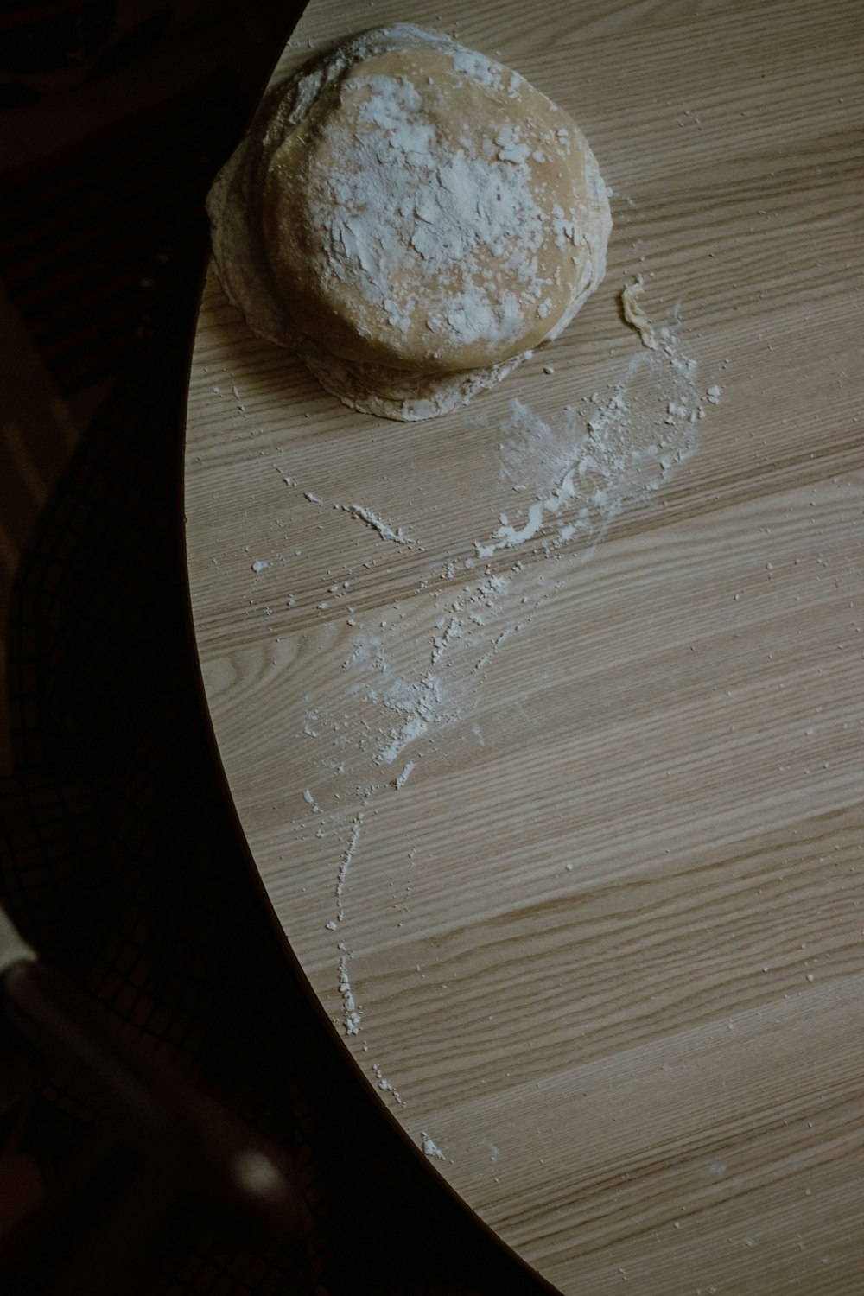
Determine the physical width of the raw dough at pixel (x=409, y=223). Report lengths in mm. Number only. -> 220
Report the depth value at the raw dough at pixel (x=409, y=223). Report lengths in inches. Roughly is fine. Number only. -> 26
